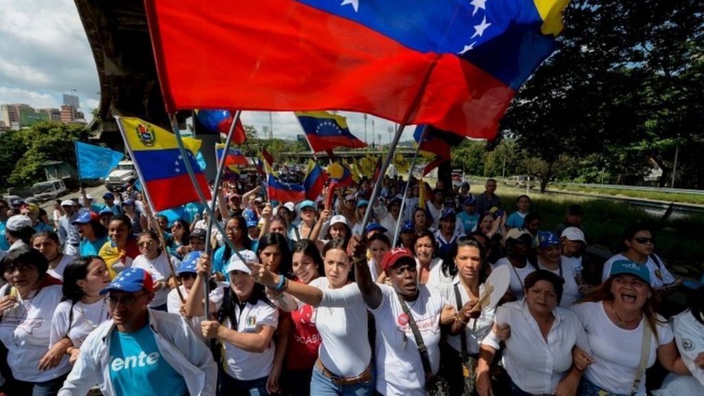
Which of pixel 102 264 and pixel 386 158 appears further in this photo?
pixel 102 264

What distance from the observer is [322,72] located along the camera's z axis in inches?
80.2

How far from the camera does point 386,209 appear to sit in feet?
25.9

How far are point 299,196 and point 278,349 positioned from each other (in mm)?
4129

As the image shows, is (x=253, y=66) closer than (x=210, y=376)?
Yes

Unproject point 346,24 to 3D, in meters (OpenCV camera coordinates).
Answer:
(-0.03, -0.94, 2.05)

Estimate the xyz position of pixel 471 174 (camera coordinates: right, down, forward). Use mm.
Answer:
(21603, -4171, 68688)

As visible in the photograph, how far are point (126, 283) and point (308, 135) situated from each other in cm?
399

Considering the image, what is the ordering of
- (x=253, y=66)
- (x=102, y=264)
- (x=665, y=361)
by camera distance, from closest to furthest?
(x=253, y=66), (x=665, y=361), (x=102, y=264)

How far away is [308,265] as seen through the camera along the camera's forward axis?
309 centimetres

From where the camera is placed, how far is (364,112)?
2072 millimetres

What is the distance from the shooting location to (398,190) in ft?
52.1

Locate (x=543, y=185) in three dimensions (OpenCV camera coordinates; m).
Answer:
(12.41, -0.78, 24.58)

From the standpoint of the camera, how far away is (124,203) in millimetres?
8312

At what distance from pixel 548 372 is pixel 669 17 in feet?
29.7

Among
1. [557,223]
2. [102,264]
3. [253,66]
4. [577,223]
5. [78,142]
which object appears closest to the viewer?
[253,66]

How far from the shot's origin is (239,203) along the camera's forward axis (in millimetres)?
7711

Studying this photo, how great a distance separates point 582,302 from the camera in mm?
2660

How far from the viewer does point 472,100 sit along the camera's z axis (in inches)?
93.0

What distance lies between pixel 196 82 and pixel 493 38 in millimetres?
1697

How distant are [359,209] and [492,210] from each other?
2.26 meters

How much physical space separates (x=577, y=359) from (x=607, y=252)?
270 inches
